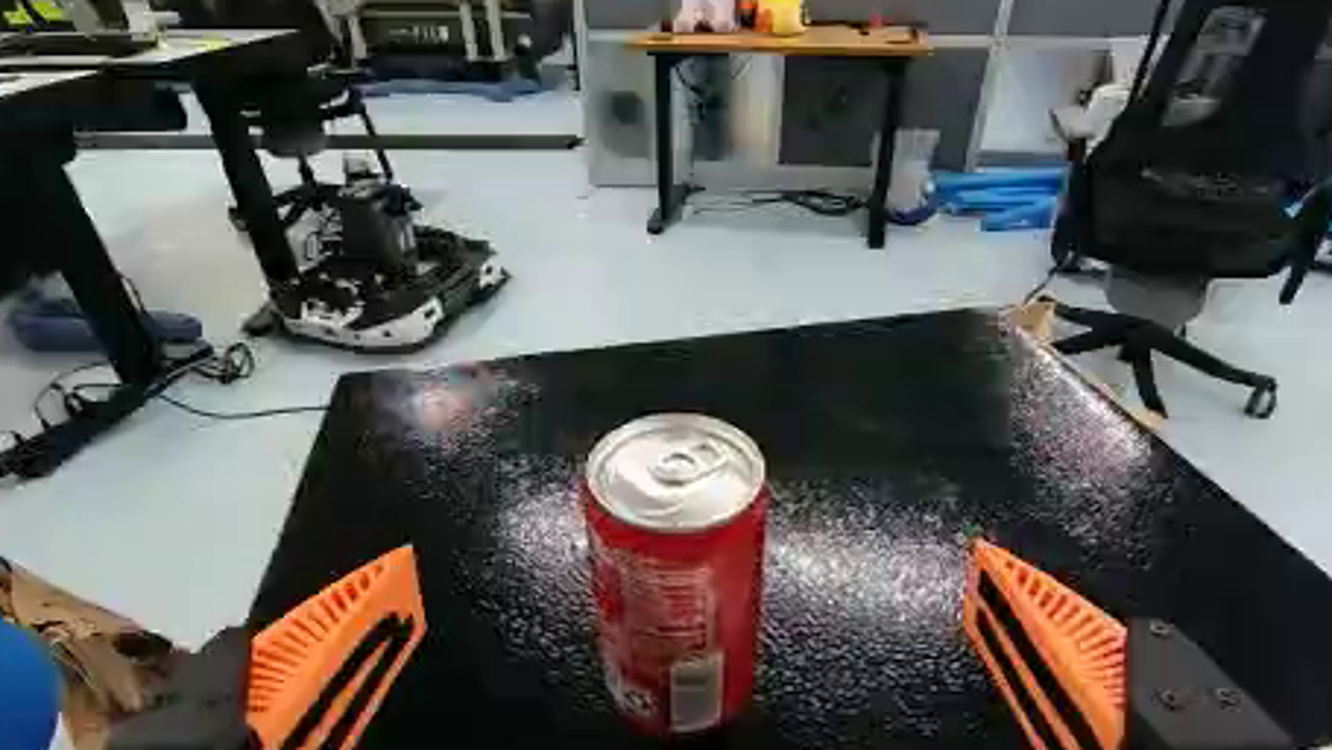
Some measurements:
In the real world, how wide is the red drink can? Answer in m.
0.05 metres
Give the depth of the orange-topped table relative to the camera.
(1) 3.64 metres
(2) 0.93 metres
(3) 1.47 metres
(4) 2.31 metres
(4) 2.31 metres
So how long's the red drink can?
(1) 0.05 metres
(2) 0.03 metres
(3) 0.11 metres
(3) 0.11 metres
